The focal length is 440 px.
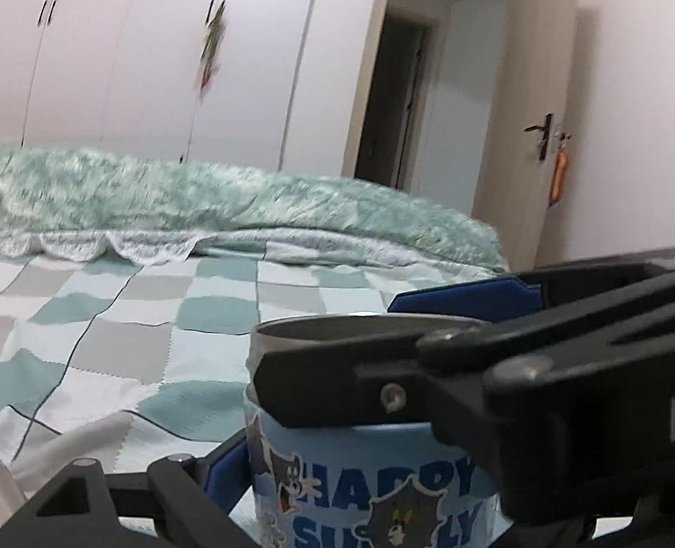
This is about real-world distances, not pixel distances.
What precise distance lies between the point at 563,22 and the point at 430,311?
73.38 inches

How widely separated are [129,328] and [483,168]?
2.192 m

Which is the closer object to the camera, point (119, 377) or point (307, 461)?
point (307, 461)

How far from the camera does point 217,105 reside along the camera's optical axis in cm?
183.5

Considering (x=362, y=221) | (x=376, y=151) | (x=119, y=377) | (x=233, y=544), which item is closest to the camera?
(x=233, y=544)

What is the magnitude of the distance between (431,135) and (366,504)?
3.436 meters

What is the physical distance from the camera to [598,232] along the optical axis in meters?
1.674

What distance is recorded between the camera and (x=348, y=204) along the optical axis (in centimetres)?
93.5

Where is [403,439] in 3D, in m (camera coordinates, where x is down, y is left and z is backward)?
(0.033, -0.013, -0.083)

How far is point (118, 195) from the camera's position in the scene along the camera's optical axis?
2.754ft

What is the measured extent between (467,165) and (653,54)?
1.983 m

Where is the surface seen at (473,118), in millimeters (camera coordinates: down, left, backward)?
(-1249, -1038, -3212)

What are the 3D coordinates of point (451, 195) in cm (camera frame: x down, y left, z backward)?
(-63.2, -88.0, -335.2)

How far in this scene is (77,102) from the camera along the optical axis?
5.406 ft

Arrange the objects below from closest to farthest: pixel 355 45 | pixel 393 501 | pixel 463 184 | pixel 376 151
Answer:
pixel 393 501, pixel 355 45, pixel 463 184, pixel 376 151

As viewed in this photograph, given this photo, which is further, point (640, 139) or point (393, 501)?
point (640, 139)

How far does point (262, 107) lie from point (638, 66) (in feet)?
5.519

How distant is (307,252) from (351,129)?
1369mm

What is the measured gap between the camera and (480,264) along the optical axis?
1019 mm

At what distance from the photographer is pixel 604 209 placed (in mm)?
1644

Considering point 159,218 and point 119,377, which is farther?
point 159,218

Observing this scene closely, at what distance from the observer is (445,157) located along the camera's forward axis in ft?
10.789

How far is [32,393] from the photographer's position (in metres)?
0.287
